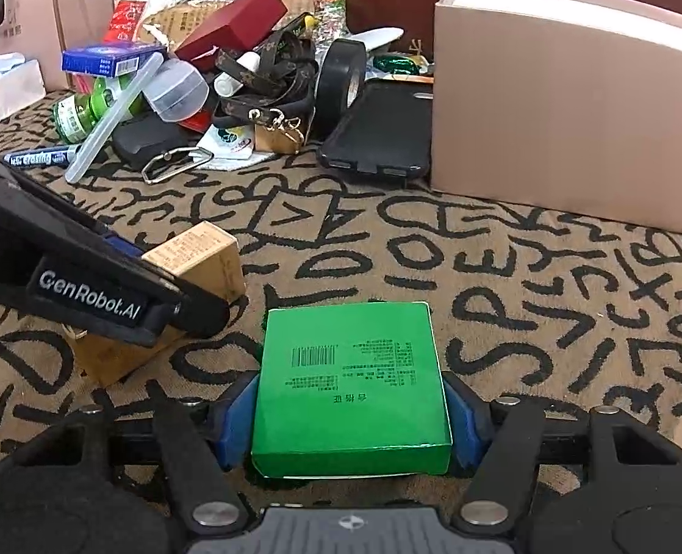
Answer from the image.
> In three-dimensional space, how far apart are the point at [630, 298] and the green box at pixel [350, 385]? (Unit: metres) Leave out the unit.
0.162
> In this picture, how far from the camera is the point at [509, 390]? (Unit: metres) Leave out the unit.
0.161
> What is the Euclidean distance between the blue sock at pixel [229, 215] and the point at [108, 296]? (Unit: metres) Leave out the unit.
Blue sock not found.
